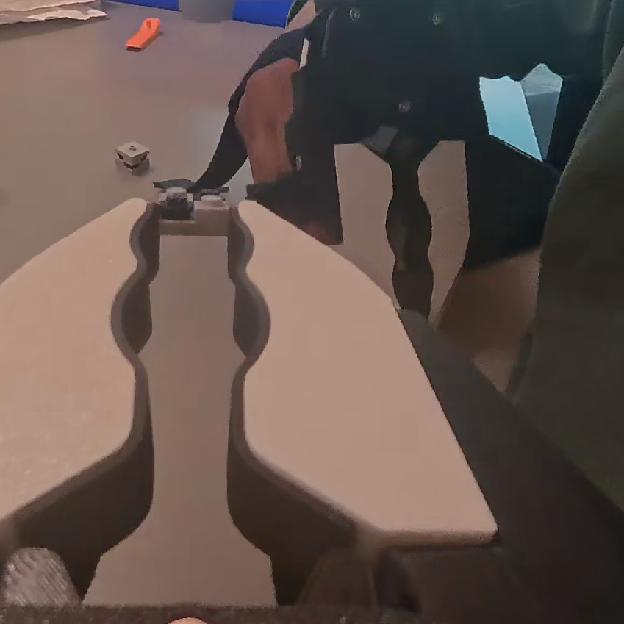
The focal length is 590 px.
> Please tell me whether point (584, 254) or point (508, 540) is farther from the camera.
Point (584, 254).
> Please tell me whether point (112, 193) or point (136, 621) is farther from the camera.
Point (112, 193).
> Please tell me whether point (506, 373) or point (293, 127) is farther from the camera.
Point (506, 373).
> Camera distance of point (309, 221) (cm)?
25.1 centimeters.
